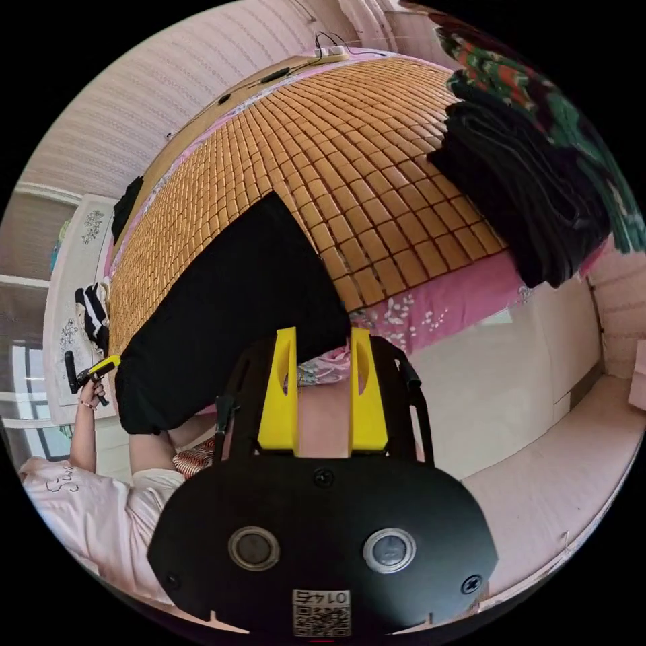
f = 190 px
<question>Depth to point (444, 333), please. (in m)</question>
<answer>0.193 m</answer>
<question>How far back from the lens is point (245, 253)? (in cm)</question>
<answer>23.9 cm</answer>
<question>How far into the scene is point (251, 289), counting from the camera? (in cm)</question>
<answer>23.6 cm</answer>
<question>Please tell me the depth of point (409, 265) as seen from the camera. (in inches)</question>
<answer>6.9 in</answer>
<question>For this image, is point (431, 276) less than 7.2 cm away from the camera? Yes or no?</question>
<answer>No</answer>
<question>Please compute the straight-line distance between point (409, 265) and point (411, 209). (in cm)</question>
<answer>7.0 cm</answer>
